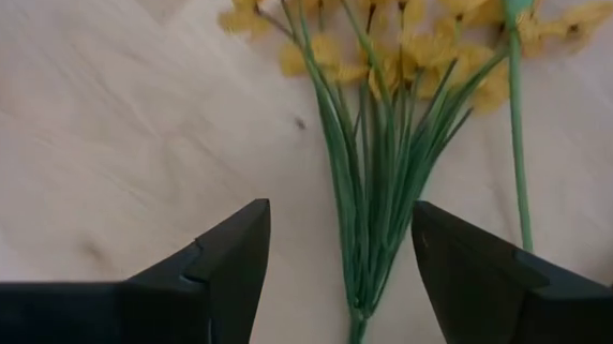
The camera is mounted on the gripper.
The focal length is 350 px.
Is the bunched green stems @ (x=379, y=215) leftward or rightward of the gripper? Right
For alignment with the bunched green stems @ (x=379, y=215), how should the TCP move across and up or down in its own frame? Right 2.4cm; down 3.5cm
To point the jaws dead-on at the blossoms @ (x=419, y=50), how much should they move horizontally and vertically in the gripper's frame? Right 4.0cm; up 4.4cm
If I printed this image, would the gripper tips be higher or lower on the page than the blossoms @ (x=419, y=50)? Lower
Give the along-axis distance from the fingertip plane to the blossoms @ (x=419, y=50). 7.3cm
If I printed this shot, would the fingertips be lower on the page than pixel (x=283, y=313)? No
